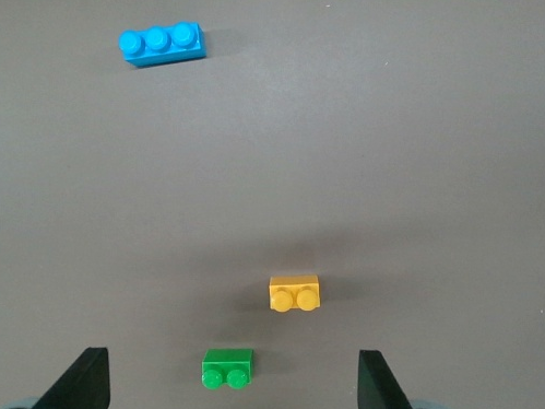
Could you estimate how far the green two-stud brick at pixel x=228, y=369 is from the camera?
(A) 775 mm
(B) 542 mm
(B) 542 mm
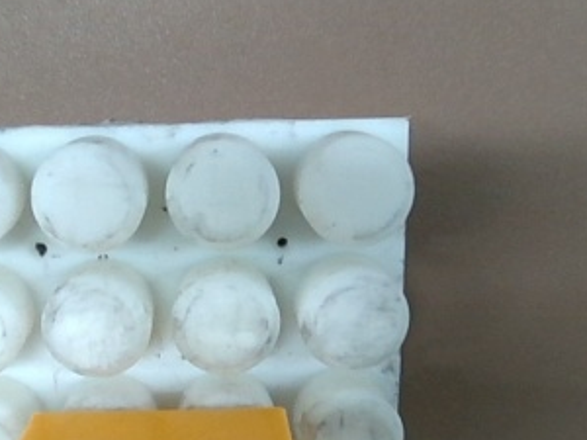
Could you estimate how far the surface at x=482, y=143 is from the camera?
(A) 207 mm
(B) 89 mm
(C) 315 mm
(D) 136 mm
(A) 207 mm
